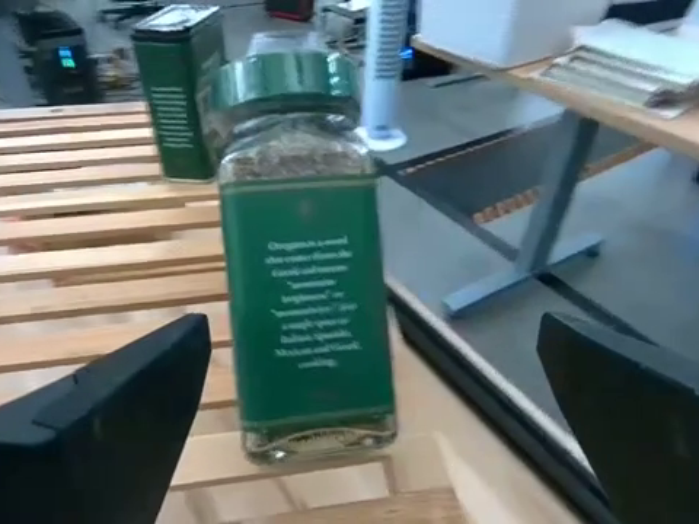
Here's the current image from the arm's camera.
1. From this vantage point, how far off is the green-lidded jar at pixel (303, 262)? Round it.
12 centimeters
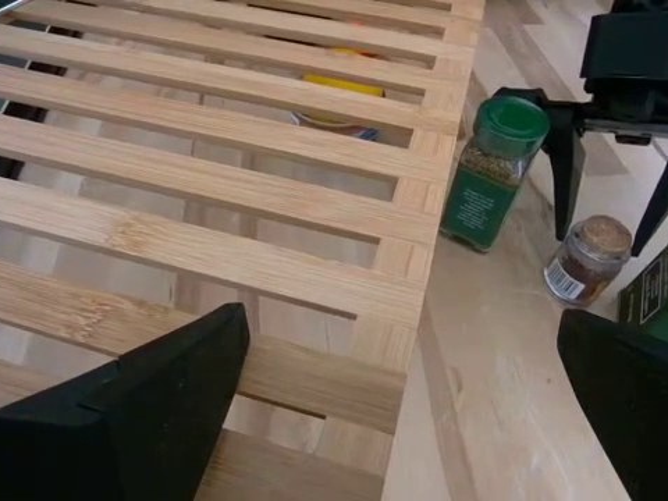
2. From this vantage point, how far off is the spot at (317, 482)? Round it.
9 centimeters
